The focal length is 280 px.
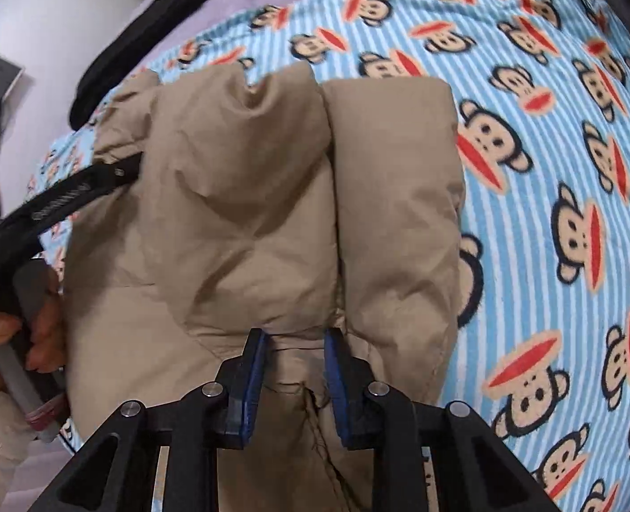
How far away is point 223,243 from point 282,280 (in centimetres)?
3.3

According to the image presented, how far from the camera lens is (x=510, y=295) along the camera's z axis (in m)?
0.117

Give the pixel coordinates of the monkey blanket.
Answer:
[545, 187]

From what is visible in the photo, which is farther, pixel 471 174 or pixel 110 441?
pixel 471 174

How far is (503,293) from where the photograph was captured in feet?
0.389

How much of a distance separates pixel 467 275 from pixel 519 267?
34 millimetres

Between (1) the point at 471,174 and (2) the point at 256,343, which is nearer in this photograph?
(2) the point at 256,343

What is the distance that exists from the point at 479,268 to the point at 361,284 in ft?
0.228

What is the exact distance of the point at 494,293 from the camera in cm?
12.0

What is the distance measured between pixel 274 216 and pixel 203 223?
0.034 m

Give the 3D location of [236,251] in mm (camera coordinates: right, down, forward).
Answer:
(-37, -2, 123)

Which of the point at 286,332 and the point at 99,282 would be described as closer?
the point at 286,332

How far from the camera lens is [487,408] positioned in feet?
0.321

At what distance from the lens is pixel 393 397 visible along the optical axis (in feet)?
0.229

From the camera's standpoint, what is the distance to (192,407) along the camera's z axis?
6.2 cm

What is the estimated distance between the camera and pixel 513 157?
5.51 inches

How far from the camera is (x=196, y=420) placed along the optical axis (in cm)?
5.7

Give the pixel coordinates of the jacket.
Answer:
[234,197]

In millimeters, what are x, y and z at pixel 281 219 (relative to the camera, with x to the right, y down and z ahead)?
(-16, -17, 125)
